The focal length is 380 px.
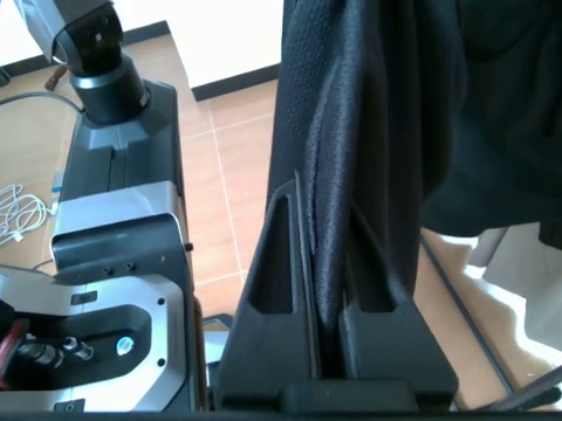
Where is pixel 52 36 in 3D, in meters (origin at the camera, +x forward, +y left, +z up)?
(0.390, 0.240, 0.182)

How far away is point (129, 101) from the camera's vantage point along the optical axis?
1.588 ft

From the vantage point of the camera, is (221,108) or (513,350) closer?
(513,350)

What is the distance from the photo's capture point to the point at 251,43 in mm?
1848

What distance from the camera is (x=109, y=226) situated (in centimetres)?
42.4

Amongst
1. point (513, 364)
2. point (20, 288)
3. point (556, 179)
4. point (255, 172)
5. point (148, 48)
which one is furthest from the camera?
point (148, 48)

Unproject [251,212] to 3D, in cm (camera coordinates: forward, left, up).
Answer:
(149.3, 12.0, -0.6)

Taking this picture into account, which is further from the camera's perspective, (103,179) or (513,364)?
(513,364)

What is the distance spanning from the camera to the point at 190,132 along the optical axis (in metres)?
1.831

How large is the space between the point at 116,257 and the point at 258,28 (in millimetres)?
1658

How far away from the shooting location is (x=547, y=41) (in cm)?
38.8

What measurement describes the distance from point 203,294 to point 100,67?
0.987m

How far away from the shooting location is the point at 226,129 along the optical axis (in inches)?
71.21

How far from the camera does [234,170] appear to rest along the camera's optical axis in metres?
1.640

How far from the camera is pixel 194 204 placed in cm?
155.9

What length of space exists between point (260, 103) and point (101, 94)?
4.859ft

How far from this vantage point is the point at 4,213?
65.57 inches

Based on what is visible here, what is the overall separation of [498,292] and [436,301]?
0.195 m

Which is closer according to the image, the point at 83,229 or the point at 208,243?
the point at 83,229

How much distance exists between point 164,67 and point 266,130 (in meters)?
0.858

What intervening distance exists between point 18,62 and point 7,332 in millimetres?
2540

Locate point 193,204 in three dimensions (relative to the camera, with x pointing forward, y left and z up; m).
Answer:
(1.559, 0.363, 0.027)

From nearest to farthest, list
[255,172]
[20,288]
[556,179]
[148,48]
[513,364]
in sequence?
[20,288] < [556,179] < [513,364] < [255,172] < [148,48]
